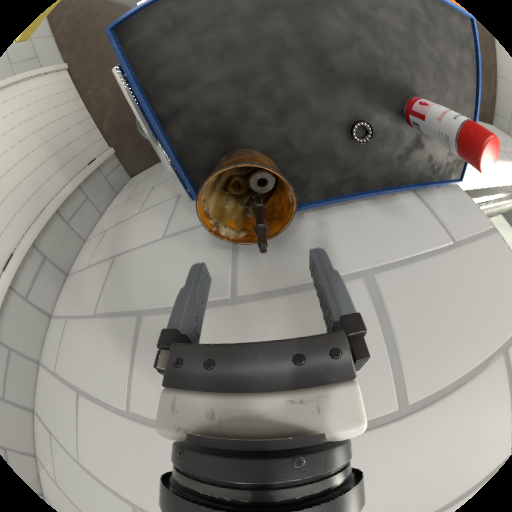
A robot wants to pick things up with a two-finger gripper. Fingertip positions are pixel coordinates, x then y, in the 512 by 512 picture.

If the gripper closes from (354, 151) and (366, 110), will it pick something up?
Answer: Yes

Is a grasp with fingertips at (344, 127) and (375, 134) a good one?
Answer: Yes

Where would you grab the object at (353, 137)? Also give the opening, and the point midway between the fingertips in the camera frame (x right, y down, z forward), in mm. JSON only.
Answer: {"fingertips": [[352, 145], [368, 116]], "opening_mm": 63, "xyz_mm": [176, -211, 250]}

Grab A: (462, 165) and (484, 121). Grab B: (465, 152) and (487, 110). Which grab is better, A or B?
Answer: A

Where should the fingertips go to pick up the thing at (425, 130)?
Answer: [[465, 168], [482, 119]]

